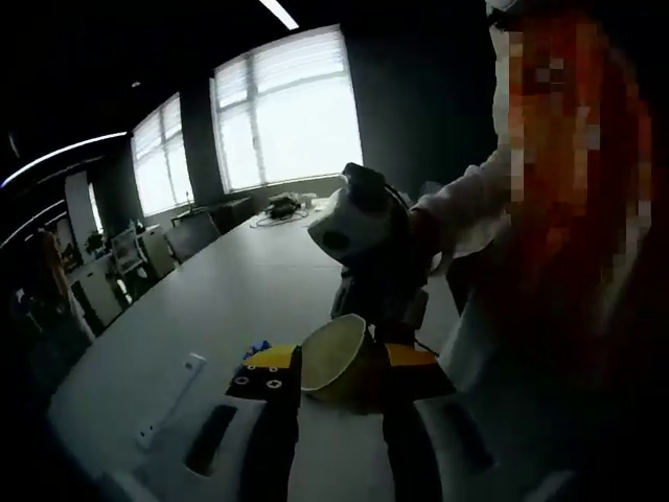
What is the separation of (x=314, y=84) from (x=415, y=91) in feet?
3.45

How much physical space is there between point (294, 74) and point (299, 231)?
6.427ft

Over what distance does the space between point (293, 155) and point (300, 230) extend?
1492mm

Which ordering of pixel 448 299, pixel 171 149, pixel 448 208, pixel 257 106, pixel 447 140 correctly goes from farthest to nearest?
pixel 171 149, pixel 257 106, pixel 447 140, pixel 448 299, pixel 448 208

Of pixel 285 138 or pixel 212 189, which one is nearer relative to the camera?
pixel 285 138

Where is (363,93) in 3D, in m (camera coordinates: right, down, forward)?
(0.203, -1.429, 1.676)

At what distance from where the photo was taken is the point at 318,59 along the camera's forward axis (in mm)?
1698

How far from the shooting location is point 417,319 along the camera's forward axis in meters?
0.15

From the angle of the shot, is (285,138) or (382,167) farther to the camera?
(285,138)

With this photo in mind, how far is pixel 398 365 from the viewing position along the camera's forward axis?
0.08 meters

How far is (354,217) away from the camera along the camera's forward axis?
0.17 meters

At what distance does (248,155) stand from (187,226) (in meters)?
1.48

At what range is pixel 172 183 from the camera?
103.95 inches

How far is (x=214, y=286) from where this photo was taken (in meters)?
0.70

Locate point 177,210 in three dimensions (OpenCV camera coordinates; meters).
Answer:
(-2.608, -0.596, 2.768)

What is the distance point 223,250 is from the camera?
102.5 cm

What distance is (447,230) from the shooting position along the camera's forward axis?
0.21 meters

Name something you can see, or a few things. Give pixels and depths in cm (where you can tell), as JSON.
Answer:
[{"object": "white table", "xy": [251, 293], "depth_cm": 64.3}, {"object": "paper cup", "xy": [337, 361]}]
